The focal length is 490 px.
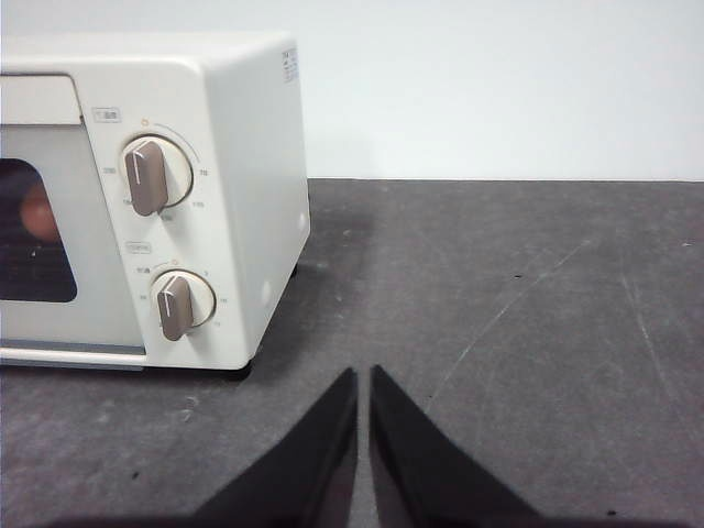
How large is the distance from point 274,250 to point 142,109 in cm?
13.7

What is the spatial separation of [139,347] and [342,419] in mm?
254

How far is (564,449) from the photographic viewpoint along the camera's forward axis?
284 mm

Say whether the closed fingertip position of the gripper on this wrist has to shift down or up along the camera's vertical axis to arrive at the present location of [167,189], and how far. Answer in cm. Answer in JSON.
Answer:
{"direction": "up", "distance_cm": 6.6}

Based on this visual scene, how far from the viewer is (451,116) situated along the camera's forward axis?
0.677 meters

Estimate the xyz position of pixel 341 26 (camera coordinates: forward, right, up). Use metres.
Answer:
(0.633, -0.024, 0.300)

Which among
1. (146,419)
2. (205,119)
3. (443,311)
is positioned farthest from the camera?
(443,311)

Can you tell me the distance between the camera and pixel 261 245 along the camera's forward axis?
0.318 m

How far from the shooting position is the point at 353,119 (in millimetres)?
687

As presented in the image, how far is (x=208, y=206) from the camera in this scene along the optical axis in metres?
0.255

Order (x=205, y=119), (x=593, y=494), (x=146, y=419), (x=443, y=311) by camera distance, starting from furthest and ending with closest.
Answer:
(x=443, y=311) > (x=146, y=419) > (x=593, y=494) > (x=205, y=119)

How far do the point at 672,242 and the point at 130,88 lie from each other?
1.737ft

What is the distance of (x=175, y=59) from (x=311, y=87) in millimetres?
467

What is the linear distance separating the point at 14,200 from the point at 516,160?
60.4cm

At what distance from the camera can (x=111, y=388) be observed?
33.0cm

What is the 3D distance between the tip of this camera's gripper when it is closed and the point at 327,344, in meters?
0.252

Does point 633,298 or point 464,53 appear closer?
point 633,298

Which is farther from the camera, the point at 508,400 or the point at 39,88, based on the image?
the point at 508,400

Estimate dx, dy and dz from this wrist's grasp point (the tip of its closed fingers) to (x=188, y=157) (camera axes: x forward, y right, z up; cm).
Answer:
(12.1, -8.5, 8.1)

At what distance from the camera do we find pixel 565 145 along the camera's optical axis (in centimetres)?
68.8

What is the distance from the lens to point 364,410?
31.0 cm

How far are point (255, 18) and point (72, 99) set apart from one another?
461 millimetres

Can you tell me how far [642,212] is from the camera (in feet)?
1.964

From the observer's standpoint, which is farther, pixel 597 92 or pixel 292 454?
pixel 597 92

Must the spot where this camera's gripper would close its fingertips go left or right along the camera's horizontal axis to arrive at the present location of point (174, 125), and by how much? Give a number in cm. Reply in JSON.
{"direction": "left", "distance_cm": 9.0}

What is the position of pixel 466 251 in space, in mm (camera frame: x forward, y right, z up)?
(511, 109, 11)

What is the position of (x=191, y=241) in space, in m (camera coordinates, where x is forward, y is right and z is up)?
(0.265, -0.090, 0.011)
